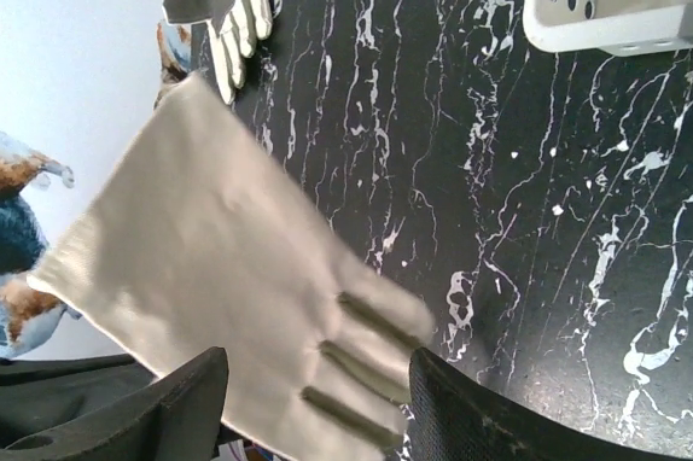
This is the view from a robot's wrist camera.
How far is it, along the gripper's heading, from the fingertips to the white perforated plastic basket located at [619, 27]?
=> 11.9 centimetres
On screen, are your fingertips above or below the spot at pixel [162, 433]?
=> above
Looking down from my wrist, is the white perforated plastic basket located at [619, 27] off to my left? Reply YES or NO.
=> NO
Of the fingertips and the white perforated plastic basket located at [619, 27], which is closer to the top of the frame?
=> the white perforated plastic basket located at [619, 27]
